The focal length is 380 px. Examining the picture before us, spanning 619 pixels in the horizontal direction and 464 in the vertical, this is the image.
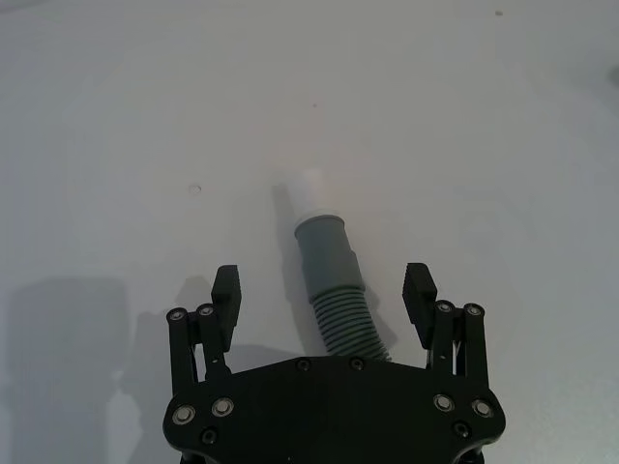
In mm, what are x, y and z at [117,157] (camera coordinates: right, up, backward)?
(-116, 46, -229)

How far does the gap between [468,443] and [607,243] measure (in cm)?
16.5

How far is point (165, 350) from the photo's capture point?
0.634 ft

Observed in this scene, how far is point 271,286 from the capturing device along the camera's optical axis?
0.675 feet

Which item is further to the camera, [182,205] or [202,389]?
[182,205]

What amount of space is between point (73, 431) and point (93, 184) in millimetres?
132

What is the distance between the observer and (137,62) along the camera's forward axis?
0.251 meters

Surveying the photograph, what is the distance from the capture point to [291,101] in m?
0.243

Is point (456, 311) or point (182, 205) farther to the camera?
point (182, 205)

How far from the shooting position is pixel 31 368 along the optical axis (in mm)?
187

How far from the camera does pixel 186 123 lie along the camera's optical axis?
0.238 metres

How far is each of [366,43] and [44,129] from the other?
21.4 centimetres

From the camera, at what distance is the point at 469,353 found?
0.461ft

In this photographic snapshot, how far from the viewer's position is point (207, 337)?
0.143m

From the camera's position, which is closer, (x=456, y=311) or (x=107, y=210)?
(x=456, y=311)

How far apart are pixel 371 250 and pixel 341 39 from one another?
148 millimetres

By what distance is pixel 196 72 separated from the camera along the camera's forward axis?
24.9cm

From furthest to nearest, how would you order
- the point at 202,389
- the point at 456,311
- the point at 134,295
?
the point at 134,295, the point at 456,311, the point at 202,389

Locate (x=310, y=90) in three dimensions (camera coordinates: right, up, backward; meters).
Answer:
(0.001, 0.093, -0.246)

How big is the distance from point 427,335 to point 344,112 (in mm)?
149

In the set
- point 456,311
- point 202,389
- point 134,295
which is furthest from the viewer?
point 134,295

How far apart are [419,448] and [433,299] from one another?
6.9 centimetres

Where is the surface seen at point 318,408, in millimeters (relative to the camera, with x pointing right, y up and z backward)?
(3, -52, -112)
